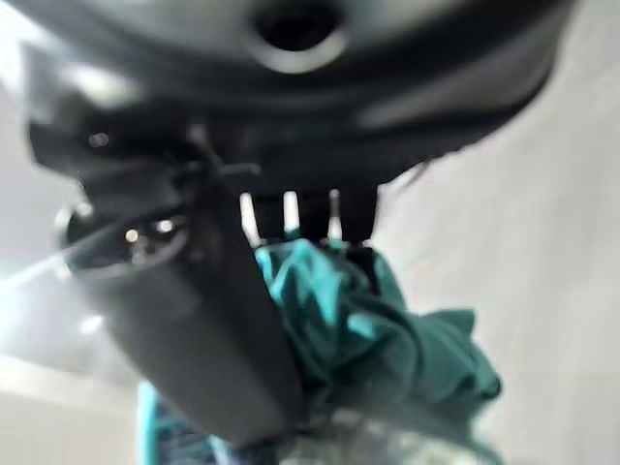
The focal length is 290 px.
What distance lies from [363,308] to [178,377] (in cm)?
6.1

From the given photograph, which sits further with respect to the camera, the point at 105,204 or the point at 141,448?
the point at 141,448

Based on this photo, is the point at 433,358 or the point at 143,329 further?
the point at 433,358

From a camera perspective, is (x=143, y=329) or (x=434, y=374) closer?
(x=143, y=329)

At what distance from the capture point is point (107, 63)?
0.050 m

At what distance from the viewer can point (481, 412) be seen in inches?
3.91

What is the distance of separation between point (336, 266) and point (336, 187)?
0.042 meters

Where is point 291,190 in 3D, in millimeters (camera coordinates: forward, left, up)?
(76, 5, 14)

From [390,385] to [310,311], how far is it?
0.113 ft

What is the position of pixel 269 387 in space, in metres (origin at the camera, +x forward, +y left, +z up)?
(0.076, 0.010, -0.038)

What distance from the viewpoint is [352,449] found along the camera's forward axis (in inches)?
3.46

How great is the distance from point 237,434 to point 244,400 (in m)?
0.014

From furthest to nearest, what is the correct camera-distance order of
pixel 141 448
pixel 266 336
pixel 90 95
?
pixel 141 448
pixel 266 336
pixel 90 95

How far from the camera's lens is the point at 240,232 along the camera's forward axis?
6.6cm

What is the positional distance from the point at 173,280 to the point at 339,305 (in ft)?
0.195

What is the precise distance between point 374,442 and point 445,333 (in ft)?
0.143

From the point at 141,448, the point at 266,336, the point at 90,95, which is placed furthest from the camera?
the point at 141,448

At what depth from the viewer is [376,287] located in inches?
4.63

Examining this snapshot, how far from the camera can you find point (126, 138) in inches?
2.18

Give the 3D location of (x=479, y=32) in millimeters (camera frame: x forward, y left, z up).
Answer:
(50, -29, 36)

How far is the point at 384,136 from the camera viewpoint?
62 millimetres

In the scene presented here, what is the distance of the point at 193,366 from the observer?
0.068 metres

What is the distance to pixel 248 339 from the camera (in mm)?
70
